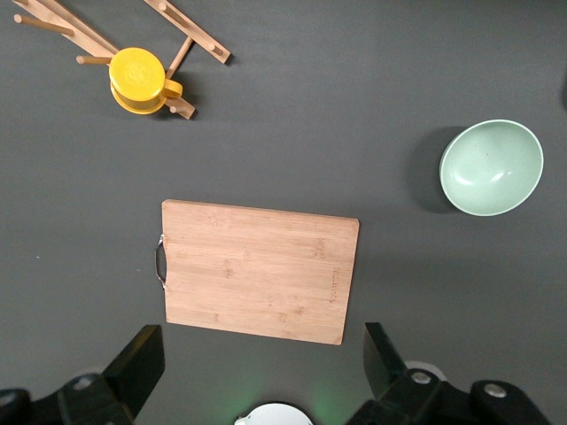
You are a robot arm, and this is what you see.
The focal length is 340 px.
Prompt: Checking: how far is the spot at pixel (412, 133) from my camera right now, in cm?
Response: The depth is 52.1 centimetres.

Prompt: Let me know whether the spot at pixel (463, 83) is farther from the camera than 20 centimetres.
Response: yes

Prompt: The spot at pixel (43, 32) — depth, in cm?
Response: The camera is 53.4 centimetres from the spot at pixel (43, 32).

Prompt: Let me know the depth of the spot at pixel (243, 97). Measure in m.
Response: 0.531 metres from the camera.

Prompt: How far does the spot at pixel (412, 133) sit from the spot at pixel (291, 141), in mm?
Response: approx 186 millimetres

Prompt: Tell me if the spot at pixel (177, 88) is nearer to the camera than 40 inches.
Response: yes

